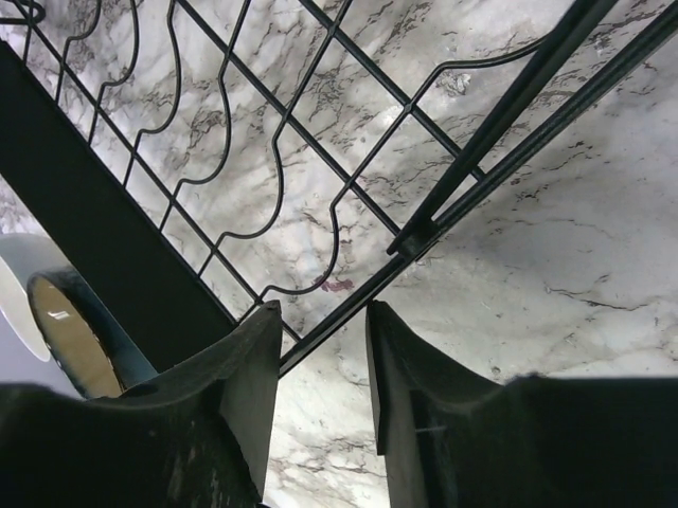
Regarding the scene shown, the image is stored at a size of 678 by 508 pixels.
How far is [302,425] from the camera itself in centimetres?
28.3

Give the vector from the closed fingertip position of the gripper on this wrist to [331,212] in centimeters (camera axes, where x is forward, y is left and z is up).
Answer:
(4.4, -0.1, 4.0)

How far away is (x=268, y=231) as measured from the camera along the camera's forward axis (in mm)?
224

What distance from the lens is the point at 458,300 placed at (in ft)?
0.56

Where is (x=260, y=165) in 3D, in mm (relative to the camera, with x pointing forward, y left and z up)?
(209, 41, 46)

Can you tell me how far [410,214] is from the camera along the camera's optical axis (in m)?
0.17

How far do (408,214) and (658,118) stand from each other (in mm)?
85

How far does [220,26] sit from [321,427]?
0.768ft

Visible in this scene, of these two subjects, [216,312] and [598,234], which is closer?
[598,234]

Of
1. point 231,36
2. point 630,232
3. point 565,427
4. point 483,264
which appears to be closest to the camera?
point 565,427

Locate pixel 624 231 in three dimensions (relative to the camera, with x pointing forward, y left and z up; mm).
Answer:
(127, -87, 8)

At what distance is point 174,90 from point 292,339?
155mm

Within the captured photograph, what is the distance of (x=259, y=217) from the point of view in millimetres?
225

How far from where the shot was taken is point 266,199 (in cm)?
21.6

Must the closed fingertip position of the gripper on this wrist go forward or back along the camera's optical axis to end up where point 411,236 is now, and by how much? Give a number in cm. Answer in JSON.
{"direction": "back", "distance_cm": 2.0}

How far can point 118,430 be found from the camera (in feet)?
0.15

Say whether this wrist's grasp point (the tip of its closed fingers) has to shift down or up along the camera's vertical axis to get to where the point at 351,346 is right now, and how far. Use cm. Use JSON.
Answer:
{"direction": "down", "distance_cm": 2.8}

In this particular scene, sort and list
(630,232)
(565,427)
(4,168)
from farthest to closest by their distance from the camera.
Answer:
(4,168) → (630,232) → (565,427)

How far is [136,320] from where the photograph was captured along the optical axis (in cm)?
21.6

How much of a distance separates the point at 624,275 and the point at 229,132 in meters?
0.18

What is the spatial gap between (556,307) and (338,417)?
0.15 metres

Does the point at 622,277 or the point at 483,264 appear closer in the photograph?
the point at 622,277

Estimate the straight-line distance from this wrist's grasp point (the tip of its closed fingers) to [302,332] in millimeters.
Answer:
97

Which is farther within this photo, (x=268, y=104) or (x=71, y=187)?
(x=71, y=187)

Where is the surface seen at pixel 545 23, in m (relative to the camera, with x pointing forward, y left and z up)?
(0.119, -0.059, 0.068)

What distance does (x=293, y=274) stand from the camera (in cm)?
22.6

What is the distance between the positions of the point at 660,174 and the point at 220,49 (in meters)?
0.18
